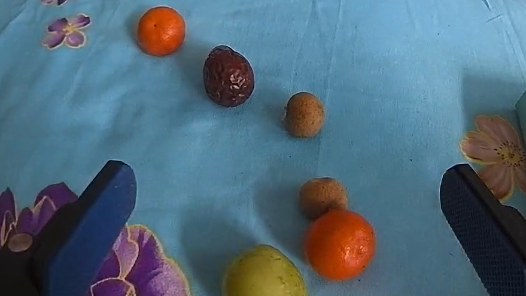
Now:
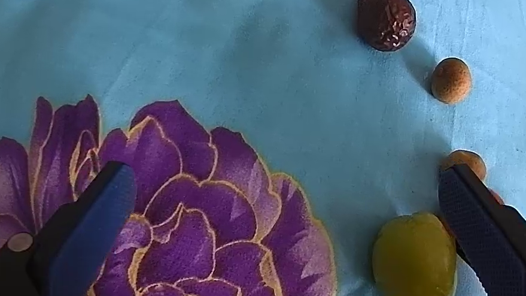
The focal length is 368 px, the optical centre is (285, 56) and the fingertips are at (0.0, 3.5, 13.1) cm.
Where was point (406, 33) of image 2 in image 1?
[238, 86]
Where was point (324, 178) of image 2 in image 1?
[175, 225]
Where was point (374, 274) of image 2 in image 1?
out of view
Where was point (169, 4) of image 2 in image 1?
[56, 113]
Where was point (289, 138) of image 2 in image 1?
[145, 197]
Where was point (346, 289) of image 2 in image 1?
out of view
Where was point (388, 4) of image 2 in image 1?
[216, 66]
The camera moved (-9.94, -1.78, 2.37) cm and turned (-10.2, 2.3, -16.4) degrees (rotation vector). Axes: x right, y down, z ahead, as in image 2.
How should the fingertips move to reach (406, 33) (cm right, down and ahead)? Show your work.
Same point in image 1: (238, 86)
Lens distortion: small
With the camera's turn undone = (238, 86) rotated by (10.2, -2.3, 16.4) degrees = (226, 4)
Shift in x = 226 − 406 = -180 px
Pixels from centre = 226 − 285 = -59 px
Depth = (focal length × move right − pixels from centre × move ahead) / shift = (368 × (-9.94) − (-59) × 2.37) / (-180) = (-3657.92 − (-139.83)) / (-180) = -3518.09 / (-180) = 19.5 cm
Right of the camera ≈ 6.7 cm
Down from the camera ≈ -1.3 cm
From the fingertips = (right, down, depth) − fingertips = (6.7, -1.3, 19.5) − (0.0, 3.5, 13.1) = (6.7, -4.8, 6.4) cm
Would closing now pinch that exact spot? no
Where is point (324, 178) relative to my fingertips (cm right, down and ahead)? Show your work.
Same point in image 1: (175, 225)
Lens distortion: too large to triangulate
Depth by eye ≈ 15.6 cm
Right of the camera ≈ 1.7 cm
Down from the camera ≈ 5.4 cm
From the fingertips = (right, down, depth) − fingertips = (1.7, 5.4, 15.6) − (0.0, 3.5, 13.1) = (1.7, 1.9, 2.5) cm
Would closing now pinch that exact spot? no
